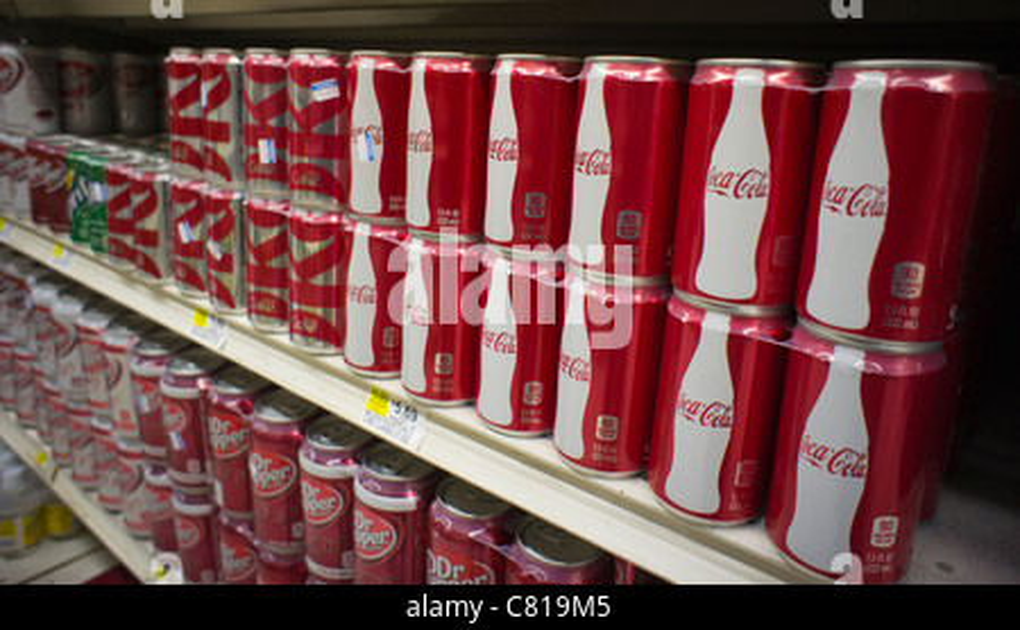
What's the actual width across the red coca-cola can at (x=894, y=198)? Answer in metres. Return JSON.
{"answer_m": 0.066}
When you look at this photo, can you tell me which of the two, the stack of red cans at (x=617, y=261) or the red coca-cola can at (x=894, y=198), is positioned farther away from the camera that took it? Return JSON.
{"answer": "stack of red cans"}
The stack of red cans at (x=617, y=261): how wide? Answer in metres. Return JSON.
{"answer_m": 0.049}
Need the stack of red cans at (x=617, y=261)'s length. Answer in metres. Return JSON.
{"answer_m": 0.203}
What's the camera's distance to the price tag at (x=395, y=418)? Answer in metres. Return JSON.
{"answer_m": 0.580}
